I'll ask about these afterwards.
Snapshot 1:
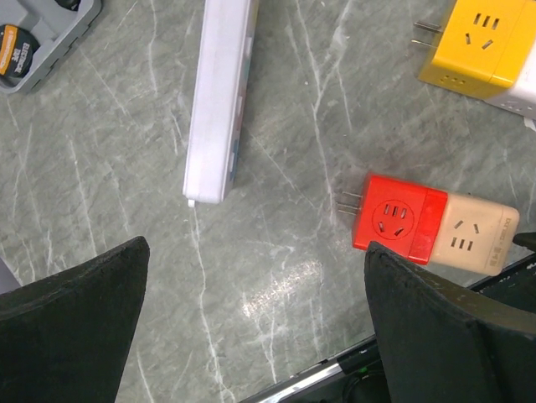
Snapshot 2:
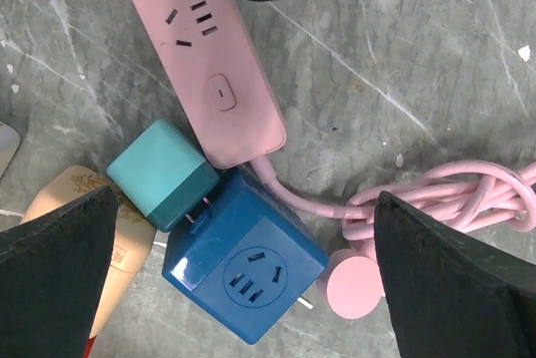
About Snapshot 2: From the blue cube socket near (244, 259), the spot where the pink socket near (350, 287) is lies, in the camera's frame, 5.9 centimetres right, 2.7 centimetres down and 4.3 centimetres forward.
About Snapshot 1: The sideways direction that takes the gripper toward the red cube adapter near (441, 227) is right.
